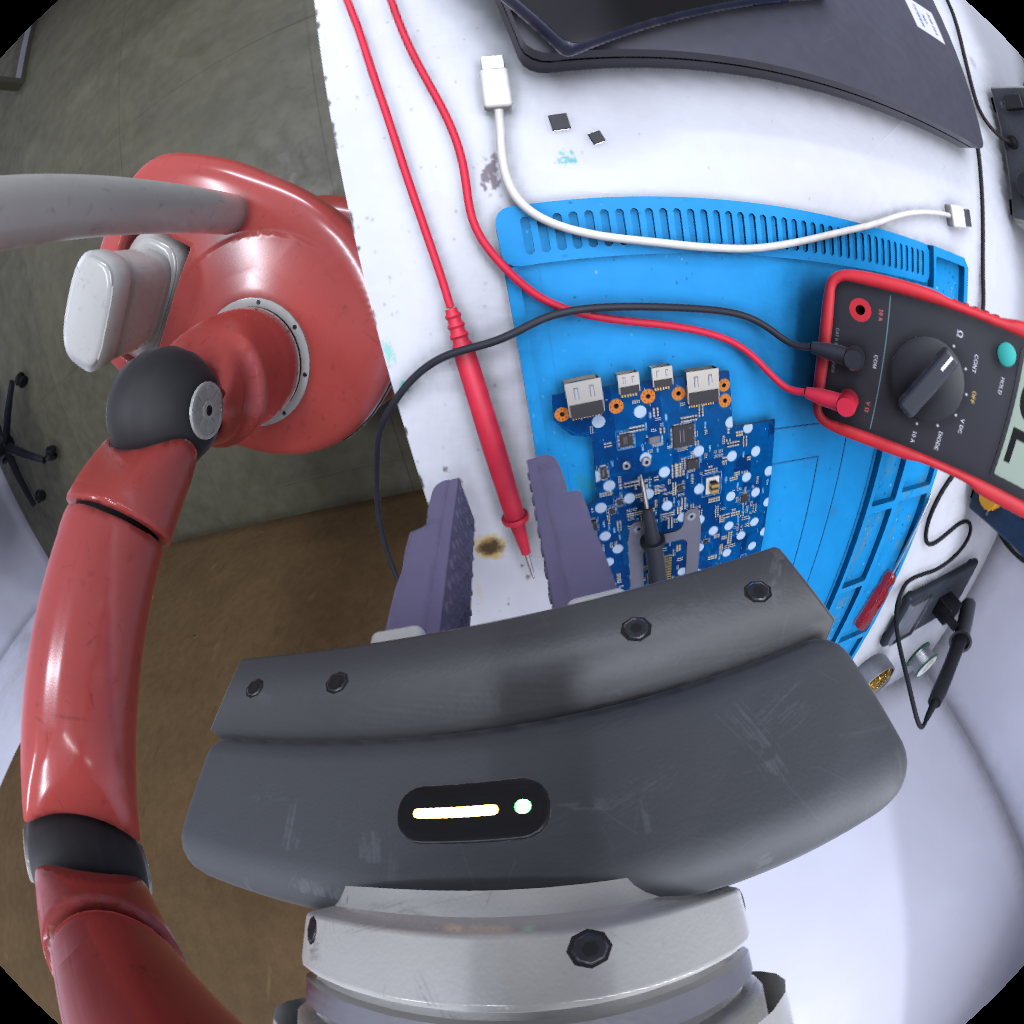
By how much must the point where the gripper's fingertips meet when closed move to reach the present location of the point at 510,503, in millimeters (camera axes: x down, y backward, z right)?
(4, -27, 4)

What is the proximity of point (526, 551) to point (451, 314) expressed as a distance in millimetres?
111

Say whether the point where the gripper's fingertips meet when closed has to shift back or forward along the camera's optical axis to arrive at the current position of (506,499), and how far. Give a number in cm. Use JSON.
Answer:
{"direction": "forward", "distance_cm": 2.6}

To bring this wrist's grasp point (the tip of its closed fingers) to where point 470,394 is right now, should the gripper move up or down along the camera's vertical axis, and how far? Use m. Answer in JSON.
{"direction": "up", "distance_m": 0.038}

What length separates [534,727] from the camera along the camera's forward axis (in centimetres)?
4.9

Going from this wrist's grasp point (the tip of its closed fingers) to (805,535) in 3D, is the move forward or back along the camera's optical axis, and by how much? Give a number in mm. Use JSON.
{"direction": "forward", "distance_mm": 59}

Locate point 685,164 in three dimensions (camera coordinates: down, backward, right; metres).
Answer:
(-0.138, -0.112, 0.069)

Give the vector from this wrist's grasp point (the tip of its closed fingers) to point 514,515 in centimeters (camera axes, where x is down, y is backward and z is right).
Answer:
(0.9, -3.0, 0.6)

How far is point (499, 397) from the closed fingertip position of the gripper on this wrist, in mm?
41

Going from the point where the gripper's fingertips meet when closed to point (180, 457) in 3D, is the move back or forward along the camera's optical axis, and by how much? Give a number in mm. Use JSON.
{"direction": "forward", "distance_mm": 96}

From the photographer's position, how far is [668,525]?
0.639 feet

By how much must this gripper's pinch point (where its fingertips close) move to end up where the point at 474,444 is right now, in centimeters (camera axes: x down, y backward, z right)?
(-2.1, -2.3, -1.2)

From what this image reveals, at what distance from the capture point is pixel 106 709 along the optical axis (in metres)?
0.15

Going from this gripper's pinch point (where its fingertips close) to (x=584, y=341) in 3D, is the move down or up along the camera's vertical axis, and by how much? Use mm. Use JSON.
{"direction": "up", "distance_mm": 59}

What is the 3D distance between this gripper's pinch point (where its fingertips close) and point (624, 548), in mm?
83

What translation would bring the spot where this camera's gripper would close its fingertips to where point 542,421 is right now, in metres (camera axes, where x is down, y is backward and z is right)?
(-0.030, -0.015, 0.017)

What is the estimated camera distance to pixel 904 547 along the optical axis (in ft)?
0.73

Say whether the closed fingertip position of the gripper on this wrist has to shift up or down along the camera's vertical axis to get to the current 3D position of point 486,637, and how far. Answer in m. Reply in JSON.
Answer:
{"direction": "down", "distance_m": 0.028}
